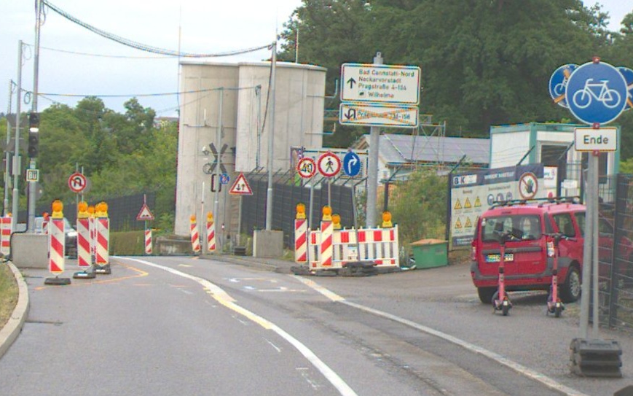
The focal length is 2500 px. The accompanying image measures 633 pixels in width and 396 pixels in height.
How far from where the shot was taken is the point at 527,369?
24622 millimetres

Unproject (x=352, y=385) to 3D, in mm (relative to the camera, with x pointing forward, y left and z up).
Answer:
(22076, -314, -1645)

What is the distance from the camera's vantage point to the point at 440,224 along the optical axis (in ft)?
219

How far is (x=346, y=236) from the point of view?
58.7m

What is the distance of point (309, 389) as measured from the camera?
21427 mm

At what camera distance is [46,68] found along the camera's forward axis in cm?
7805

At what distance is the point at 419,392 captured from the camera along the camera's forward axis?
70.0 ft

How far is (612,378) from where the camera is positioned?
23298mm

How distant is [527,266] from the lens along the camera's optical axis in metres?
38.1

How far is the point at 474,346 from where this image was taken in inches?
1116
